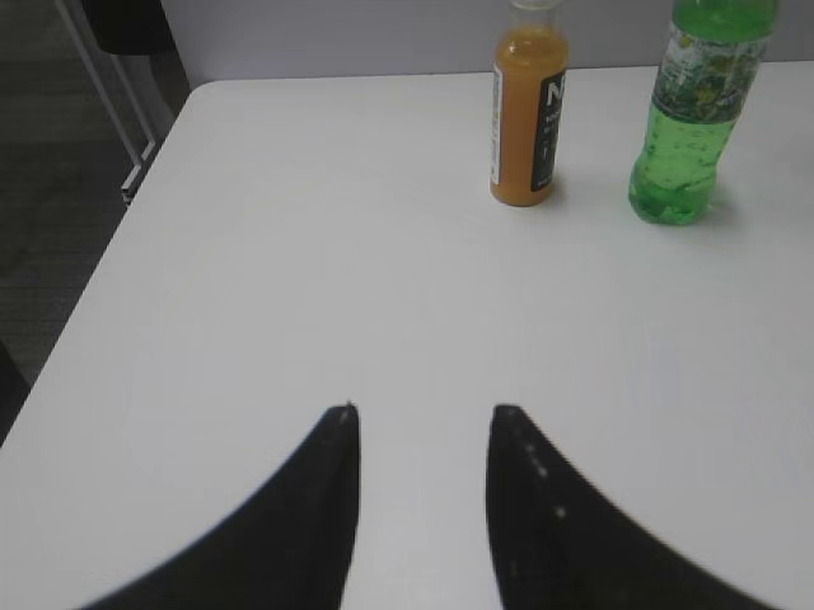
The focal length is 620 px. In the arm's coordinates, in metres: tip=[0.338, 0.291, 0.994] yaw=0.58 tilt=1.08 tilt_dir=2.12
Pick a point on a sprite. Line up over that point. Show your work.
Sprite: pixel (695, 121)
Where the gripper would land: below the picture
Offset right in the picture: about 0.186 m
Offset up in the picture: about 0.297 m
Picture right, in the arm's axes = (cos(yaw), sin(yaw)) = (cos(0.58), sin(0.58)) = (0.836, 0.548)
Picture up, in the arm's axes = (-sin(yaw), cos(yaw)) = (-0.548, 0.836)
Move = offset right * picture right + offset up * picture up = 0.186 * (0.836, 0.548) + 0.297 * (-0.548, 0.836) = (-0.007, 0.350) m
Target = tip + move = (0.338, 0.291) + (-0.007, 0.350) = (0.331, 0.641) m
Distance to move = sqrt((-0.007)^2 + 0.350^2) = 0.350 m
Lined up before moving (within 0.02 m)? 0.350 >= 0.02, so no
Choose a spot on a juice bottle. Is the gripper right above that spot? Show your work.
Juice bottle: pixel (528, 108)
Where the gripper would land: below the picture
Offset right in the picture: about 0.085 m
Offset up in the picture: about 0.330 m
Picture right, in the arm's axes = (cos(yaw), sin(yaw)) = (cos(0.58), sin(0.58)) = (0.836, 0.548)
Picture up, in the arm's axes = (-sin(yaw), cos(yaw)) = (-0.548, 0.836)
Move = offset right * picture right + offset up * picture up = 0.085 * (0.836, 0.548) + 0.330 * (-0.548, 0.836) = (-0.110, 0.322) m
Target = tip + move = (0.338, 0.291) + (-0.110, 0.322) = (0.228, 0.613) m
Distance to move = sqrt((-0.110)^2 + 0.322^2) = 0.340 m
Lined up (within 0.02 m)? 0.340 >= 0.02, so no
